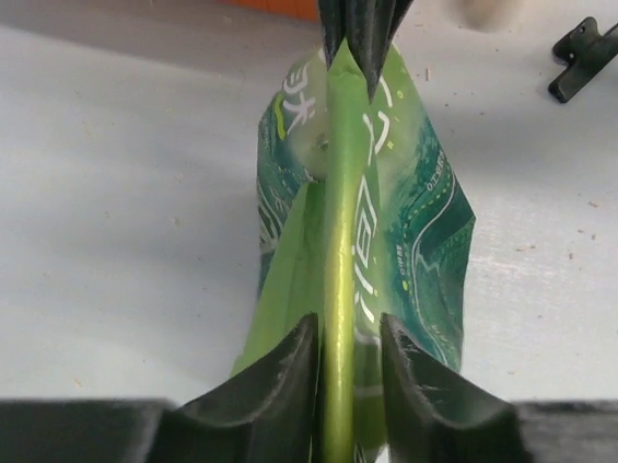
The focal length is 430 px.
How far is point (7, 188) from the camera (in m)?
0.350
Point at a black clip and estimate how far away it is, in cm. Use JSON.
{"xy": [583, 48], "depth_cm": 37.1}
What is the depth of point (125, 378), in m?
0.324
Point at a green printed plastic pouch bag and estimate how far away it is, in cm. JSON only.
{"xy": [366, 219], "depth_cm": 15.3}
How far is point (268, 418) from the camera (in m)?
0.068
